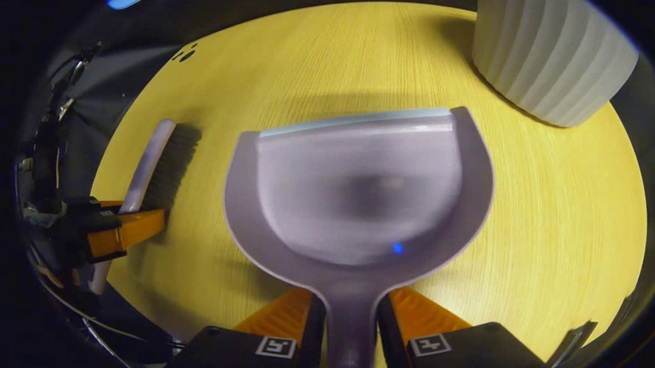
Query: the depth at the spot at 308,273? In inches, please. Answer in a sentence.
Result: The camera depth at the spot at 308,273 is 5 inches.
Query: how far away is the spot at 215,323 from the camera in this shot
In inches, please. Answer in a sentence.
Result: The estimated depth of the spot at 215,323 from the camera is 7 inches.
Query: Depth of the spot at 515,275 from the viewer? In inches, please. Answer in a sentence.
Result: The image puts the spot at 515,275 at a depth of 5 inches.
Query: Which one is farther, camera-wise: the spot at 355,16 or the spot at 517,223? Answer in a sentence.
Result: In terms of distance to the camera, between the spot at 355,16 and the spot at 517,223 the larger belongs to the spot at 355,16.
Query: What's the camera's distance to the spot at 320,188? In inches, please. Answer in a sentence.
Result: The spot at 320,188 lies at roughly 7 inches from the camera.
Query: Camera distance of the spot at 319,165? In inches, please. Answer in a sentence.
Result: From the viewpoint of this photo, the spot at 319,165 is 7 inches away.
Query: Using depth, how far is the spot at 308,273 from the spot at 515,275? In inches, please. Answer in a sentence.
Result: The spot at 308,273 and the spot at 515,275 sit about 7 inches from each other.
